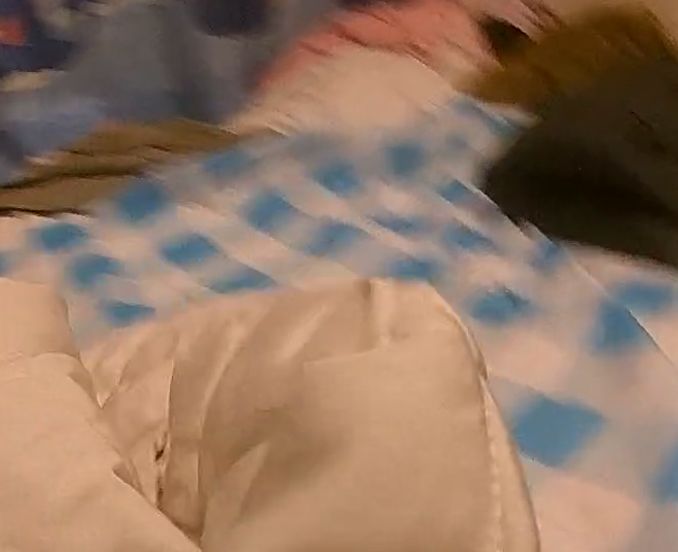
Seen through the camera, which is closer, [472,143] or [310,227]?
[310,227]

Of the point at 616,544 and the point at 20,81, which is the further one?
the point at 20,81

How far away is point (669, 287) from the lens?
50.7 cm

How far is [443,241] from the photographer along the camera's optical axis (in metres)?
0.652

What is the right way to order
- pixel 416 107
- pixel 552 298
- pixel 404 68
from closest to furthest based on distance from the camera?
pixel 552 298 < pixel 416 107 < pixel 404 68

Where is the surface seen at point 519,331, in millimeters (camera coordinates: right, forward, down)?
(142, 487, 38)

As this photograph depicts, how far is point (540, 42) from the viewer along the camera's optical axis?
47.38 inches

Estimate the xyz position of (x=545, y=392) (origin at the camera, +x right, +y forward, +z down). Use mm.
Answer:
(141, 409, 72)

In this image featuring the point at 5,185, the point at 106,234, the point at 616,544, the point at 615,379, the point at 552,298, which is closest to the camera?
the point at 616,544

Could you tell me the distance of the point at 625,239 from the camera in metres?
0.586

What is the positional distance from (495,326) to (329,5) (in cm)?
100.3

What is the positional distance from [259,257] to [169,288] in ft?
0.334

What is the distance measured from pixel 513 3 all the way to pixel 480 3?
0.290ft

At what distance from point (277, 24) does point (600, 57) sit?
61.7cm

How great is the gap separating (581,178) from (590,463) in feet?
1.258

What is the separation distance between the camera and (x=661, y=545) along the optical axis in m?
0.271

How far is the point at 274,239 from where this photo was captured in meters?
0.681

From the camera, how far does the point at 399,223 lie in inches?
27.47

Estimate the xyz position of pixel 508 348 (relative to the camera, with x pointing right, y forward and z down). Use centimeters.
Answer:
(12.8, 46.5, 5.0)

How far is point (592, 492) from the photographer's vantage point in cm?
31.5

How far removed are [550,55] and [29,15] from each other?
92.8 cm

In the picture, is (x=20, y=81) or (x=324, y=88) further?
(x=324, y=88)

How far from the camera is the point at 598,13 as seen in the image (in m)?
1.189
